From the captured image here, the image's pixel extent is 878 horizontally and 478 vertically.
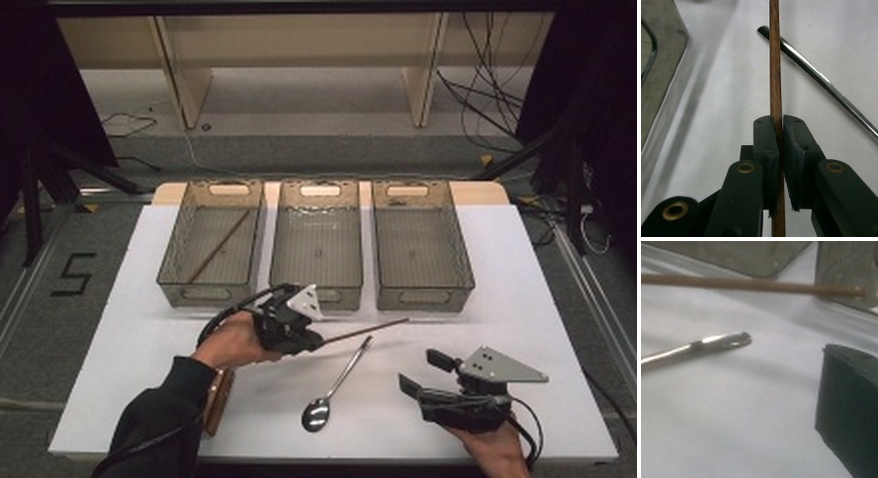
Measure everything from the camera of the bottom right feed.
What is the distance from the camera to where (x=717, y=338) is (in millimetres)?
225

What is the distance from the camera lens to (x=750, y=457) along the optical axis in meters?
0.173

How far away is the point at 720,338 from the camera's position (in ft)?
0.739

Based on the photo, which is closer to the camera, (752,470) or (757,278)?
(752,470)

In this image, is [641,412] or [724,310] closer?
[641,412]

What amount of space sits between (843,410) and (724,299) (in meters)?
0.173

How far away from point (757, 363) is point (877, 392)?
0.436ft

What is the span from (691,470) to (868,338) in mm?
122

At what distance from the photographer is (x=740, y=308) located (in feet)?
0.812

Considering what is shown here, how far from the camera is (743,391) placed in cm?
20.0

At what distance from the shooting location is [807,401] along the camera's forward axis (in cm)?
19.6

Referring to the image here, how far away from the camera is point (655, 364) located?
21.4 centimetres

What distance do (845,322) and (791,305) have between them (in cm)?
3.4

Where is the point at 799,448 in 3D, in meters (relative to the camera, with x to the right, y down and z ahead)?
(0.017, 0.039, 0.178)

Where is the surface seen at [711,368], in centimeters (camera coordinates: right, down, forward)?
(-2.6, 0.5, 21.2)

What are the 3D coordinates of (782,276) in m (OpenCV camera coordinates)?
(0.015, -0.057, 0.269)

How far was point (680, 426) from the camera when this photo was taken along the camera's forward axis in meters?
0.184

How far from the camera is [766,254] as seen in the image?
0.251 metres

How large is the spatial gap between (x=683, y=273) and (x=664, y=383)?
4.25 inches

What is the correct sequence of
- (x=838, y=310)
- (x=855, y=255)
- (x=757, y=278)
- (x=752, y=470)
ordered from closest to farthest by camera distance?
1. (x=752, y=470)
2. (x=855, y=255)
3. (x=838, y=310)
4. (x=757, y=278)

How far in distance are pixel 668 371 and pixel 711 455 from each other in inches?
2.32

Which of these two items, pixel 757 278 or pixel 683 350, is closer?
pixel 683 350

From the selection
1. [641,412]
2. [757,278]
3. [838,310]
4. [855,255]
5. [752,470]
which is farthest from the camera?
[757,278]
